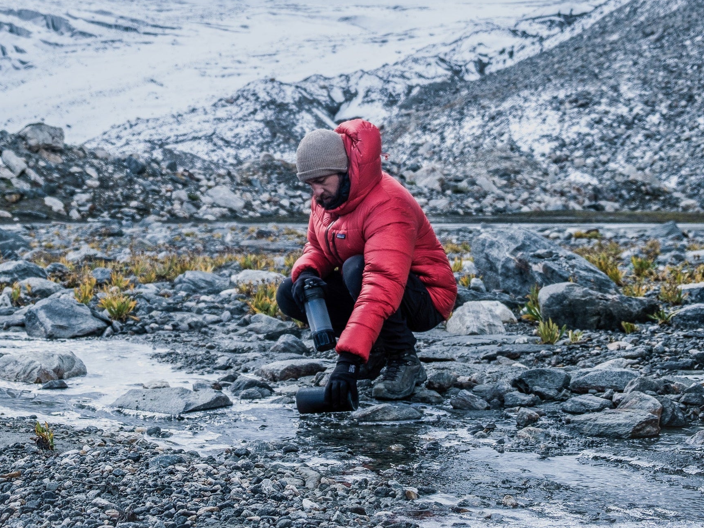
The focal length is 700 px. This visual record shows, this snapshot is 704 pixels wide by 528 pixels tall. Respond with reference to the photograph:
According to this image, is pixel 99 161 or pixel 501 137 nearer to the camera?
pixel 99 161

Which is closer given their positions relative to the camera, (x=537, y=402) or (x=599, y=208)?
(x=537, y=402)

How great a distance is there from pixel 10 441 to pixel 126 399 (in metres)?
1.08

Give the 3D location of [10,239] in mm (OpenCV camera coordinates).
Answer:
(-6499, -472, 13618)

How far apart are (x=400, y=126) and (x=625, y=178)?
65.1 ft

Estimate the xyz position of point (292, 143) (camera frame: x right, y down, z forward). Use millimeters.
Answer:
(-3842, -7886, 46161)

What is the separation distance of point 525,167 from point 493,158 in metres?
1.74

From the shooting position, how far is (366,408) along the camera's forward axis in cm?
427

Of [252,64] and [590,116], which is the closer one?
[590,116]

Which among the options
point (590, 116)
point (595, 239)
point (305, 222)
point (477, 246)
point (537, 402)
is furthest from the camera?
point (590, 116)

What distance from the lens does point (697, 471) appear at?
10.5 ft

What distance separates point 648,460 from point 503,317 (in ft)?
12.0

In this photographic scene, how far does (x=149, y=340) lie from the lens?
266 inches

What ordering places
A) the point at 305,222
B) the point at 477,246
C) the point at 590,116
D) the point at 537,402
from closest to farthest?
the point at 537,402 → the point at 477,246 → the point at 305,222 → the point at 590,116

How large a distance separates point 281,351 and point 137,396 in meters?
1.73

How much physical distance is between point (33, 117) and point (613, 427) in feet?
196

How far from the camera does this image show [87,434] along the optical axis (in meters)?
3.72

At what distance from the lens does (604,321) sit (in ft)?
21.1

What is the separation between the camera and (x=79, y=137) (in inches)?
2005

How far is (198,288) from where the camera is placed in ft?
30.7

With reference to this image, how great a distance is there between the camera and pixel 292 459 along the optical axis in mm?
3457

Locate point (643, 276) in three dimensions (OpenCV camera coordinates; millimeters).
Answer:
(4015, 167, 9593)

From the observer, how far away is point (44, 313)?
7.01 meters
